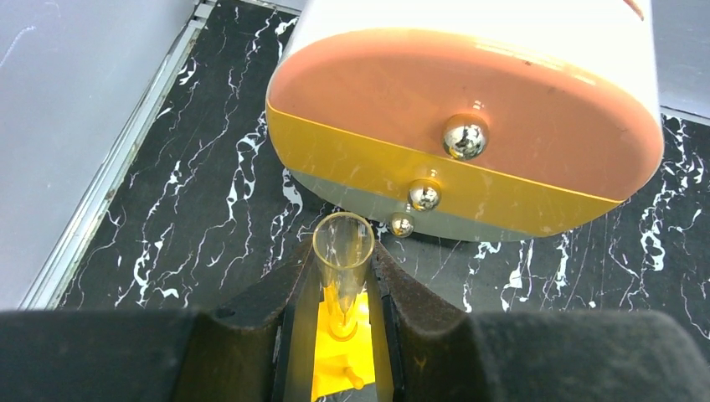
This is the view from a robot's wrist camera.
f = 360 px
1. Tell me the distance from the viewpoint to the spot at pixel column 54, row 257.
~37.1 cm
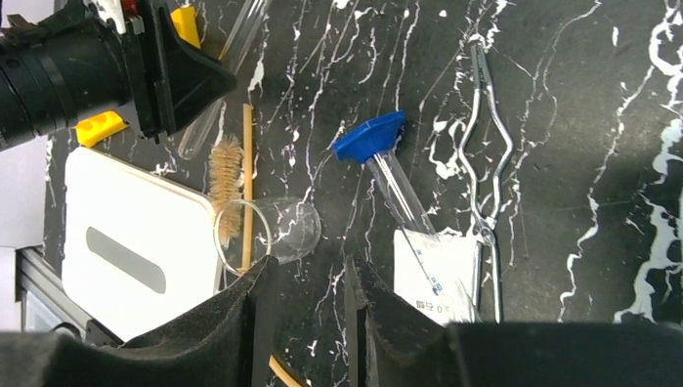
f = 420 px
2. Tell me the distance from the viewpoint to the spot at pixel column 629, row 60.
~23.7 cm
